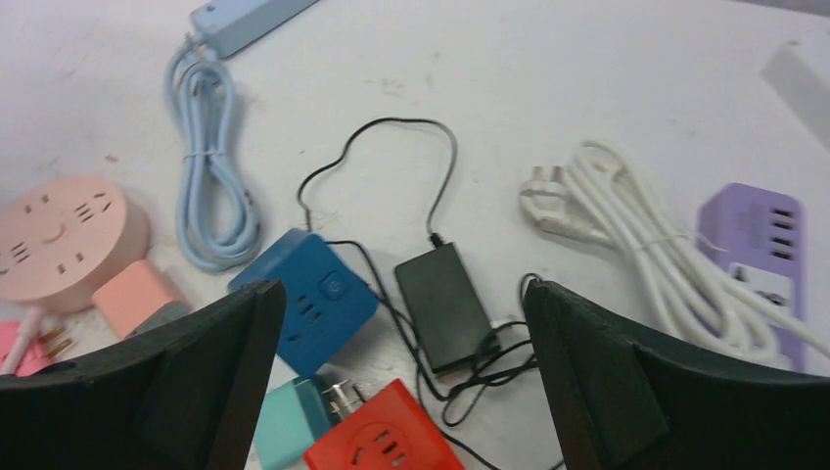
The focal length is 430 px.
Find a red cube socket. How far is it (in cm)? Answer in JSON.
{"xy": [388, 436], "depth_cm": 20.2}
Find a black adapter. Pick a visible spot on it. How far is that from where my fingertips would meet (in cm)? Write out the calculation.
Where the fingertips would meet: at (403, 286), depth ≈ 14.9 cm
Black adapter: at (450, 320), depth ≈ 25.3 cm
Forward = object depth - fingertip depth = 25.3 - 14.9 = 10.4 cm
Right of the fingertips ≈ 2.6 cm
Down from the fingertips ≈ 3.3 cm
Straight-line distance = √(forward² + right² + down²) = √(10.4² + 2.6² + 3.3²) = 11.2 cm
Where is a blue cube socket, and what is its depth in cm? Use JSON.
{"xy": [333, 301], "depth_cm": 23.4}
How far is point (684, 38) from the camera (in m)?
0.387
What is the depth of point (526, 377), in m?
0.267
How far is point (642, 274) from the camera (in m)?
0.252
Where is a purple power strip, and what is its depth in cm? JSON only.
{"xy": [751, 220], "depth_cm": 27.5}
